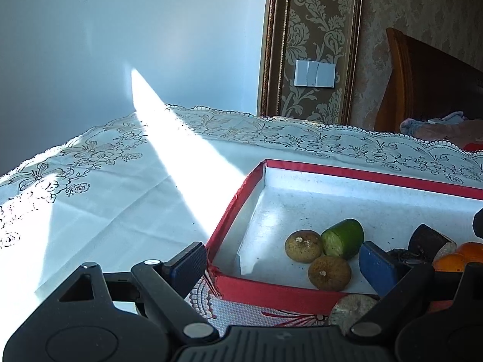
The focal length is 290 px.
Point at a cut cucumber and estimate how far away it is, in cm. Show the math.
Position in the image: (342, 238)
Endpoints: (335, 224), (351, 257)
Apparent size = sqrt((351 - 335)^2 + (257 - 224)^2) = 37 px
True size ≈ 3.0 cm
Depth = focal length * true size / apparent size = 290 * 3.0 / 37 = 23.5 cm
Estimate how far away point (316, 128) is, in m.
0.613
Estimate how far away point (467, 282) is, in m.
0.074
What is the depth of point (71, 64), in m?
0.590
